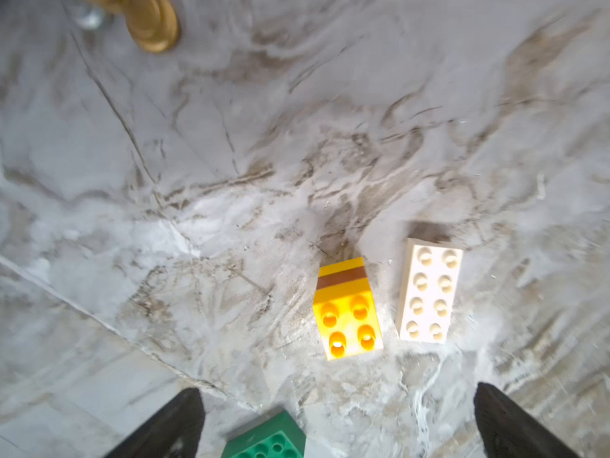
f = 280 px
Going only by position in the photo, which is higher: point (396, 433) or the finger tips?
The finger tips.
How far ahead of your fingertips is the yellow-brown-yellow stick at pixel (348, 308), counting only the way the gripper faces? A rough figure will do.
About 5 centimeters.
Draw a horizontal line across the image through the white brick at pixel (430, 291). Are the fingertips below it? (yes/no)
Yes.
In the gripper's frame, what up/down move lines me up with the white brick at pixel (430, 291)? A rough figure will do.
Down by 2 centimeters.
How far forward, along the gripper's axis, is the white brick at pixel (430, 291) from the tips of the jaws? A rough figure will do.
About 9 centimeters.
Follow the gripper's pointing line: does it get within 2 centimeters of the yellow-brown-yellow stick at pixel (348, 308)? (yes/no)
Yes.
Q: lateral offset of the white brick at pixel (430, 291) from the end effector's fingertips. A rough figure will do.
Right by 6 centimeters.
